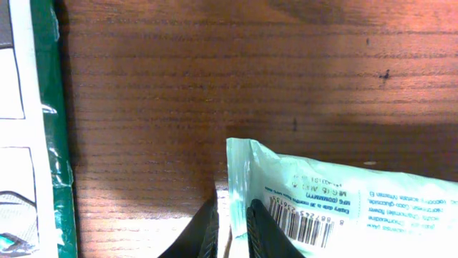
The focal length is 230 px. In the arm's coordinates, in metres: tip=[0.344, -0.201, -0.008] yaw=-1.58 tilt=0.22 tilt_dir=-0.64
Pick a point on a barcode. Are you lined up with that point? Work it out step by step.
Barcode: at (309, 228)
Going straight down, the gripper lands at: (228, 211)
Offset right in the picture ≈ 0.030 m
Offset up in the picture ≈ -0.002 m
Picture right, in the arm's axes = (cos(yaw), sin(yaw)) = (cos(-1.58), sin(-1.58)) = (-0.009, -1.000)
Picture up, in the arm's axes = (-sin(yaw), cos(yaw)) = (1.000, -0.009)
Move = offset right × picture right + offset up × picture up = 0.030 × (-0.009, -1.000) + (-0.002) × (1.000, -0.009) = (-0.002, -0.030) m
Goal = tip + move = (0.344, -0.201) + (-0.002, -0.030) = (0.342, -0.231) m
Distance to move = √((-0.002)² + (-0.030)²) = 0.030 m
Lined up (within 0.02 m)? 0.030 ≥ 0.02, so no
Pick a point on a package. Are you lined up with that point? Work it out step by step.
Package: at (351, 211)
Going straight down, the gripper lands at: (228, 211)
Offset right in the picture ≈ 0.045 m
Offset up in the picture ≈ 0.005 m
Picture right, in the arm's axes = (cos(yaw), sin(yaw)) = (cos(-1.58), sin(-1.58)) = (-0.009, -1.000)
Picture up, in the arm's axes = (-sin(yaw), cos(yaw)) = (1.000, -0.009)
Move = offset right × picture right + offset up × picture up = 0.045 × (-0.009, -1.000) + 0.005 × (1.000, -0.009) = (0.005, -0.045) m
Goal = tip + move = (0.344, -0.201) + (0.005, -0.045) = (0.349, -0.246) m
Distance to move = √(0.005² + (-0.045)²) = 0.045 m
Lined up (within 0.02 m)? 0.045 ≥ 0.02, so no
